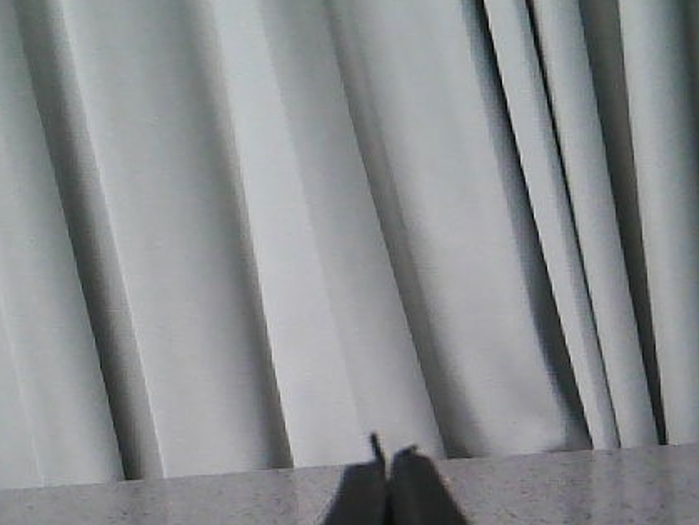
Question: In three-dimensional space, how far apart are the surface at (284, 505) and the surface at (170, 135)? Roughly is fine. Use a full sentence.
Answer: The distance separating the surface at (284, 505) and the surface at (170, 135) is roughly 32 cm.

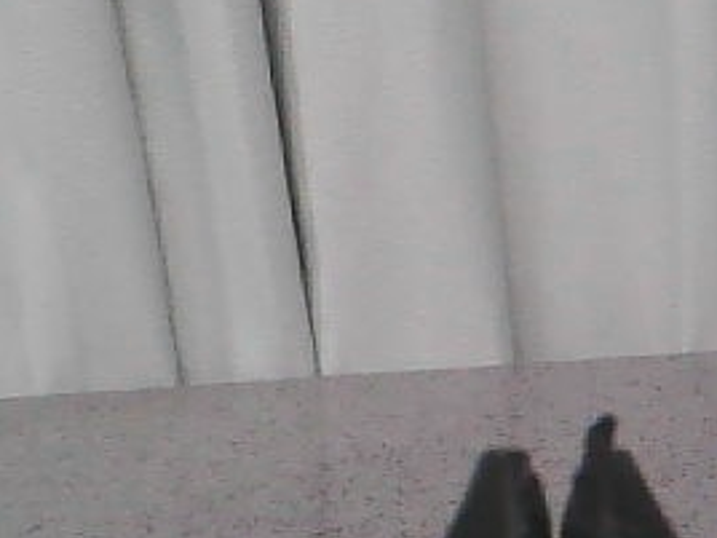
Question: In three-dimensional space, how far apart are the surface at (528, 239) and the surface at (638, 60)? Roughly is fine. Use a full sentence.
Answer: The distance separating the surface at (528, 239) and the surface at (638, 60) is roughly 12 cm.

